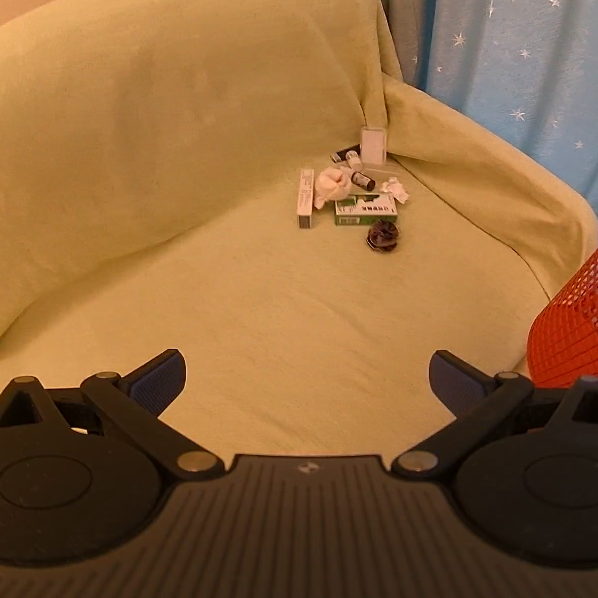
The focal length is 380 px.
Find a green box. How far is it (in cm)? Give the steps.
Pixel: (367, 208)
Edge pixels: (335, 211), (395, 208)
Size in the image = sqrt((395 - 335)^2 + (211 - 208)^2) = 60 px
Actual size ≈ 10.6 cm
Distance from the camera = focal length * actual size / size in the image = 380 * 10.6 / 60 = 67.1 cm
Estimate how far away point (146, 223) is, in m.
0.576
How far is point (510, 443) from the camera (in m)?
0.064
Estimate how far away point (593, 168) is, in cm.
53.9
